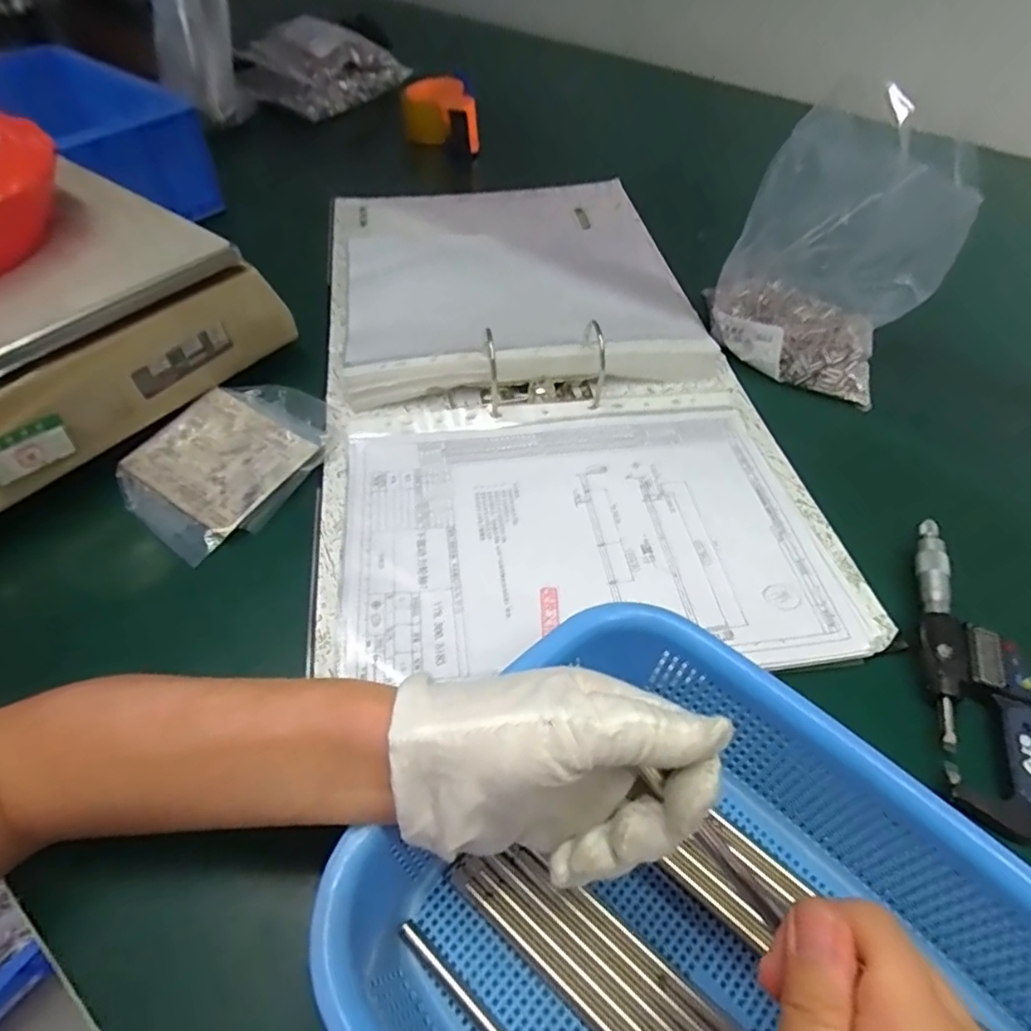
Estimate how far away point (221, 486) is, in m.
0.421
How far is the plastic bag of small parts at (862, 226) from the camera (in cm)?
47.0
